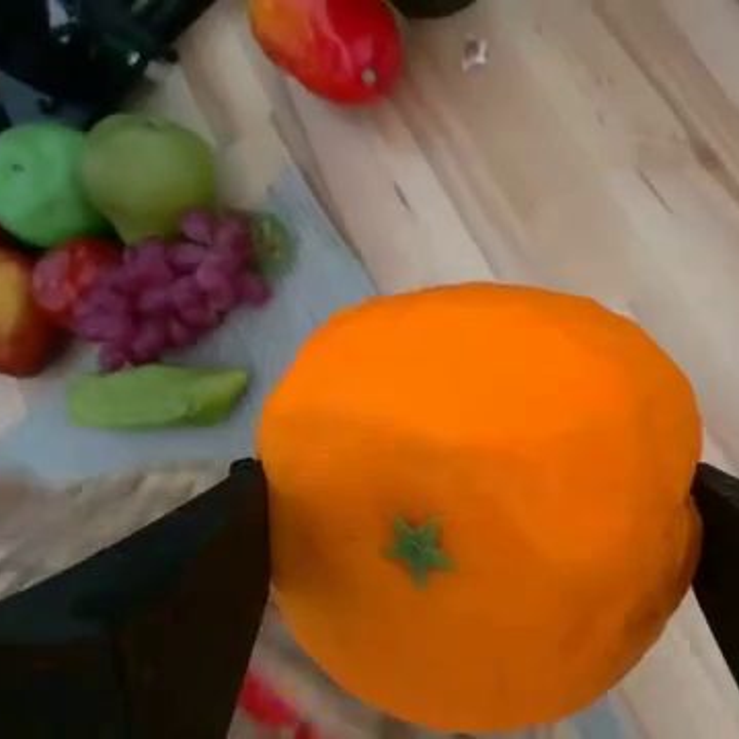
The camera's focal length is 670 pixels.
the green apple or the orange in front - The orange
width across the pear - 7.8 centimeters
